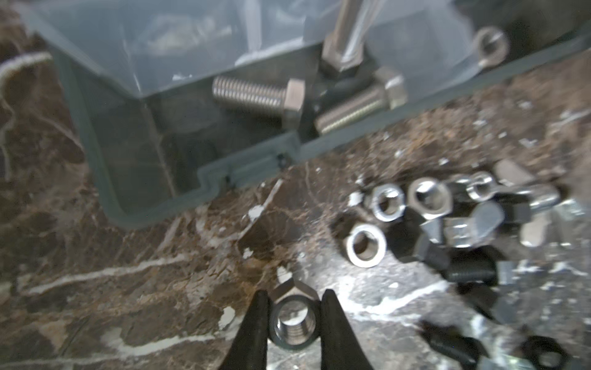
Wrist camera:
Scanning the image column by column from right to left, which do you reach first, the screw at pixel (265, 99) or the silver nut at pixel (384, 201)?
(A) the silver nut (B) the screw
A

Is the list [the silver nut at pixel (384, 201), the screw at pixel (265, 99)] already sorted by image x from largest to smallest, with x growing rightward?
(A) yes (B) no
A

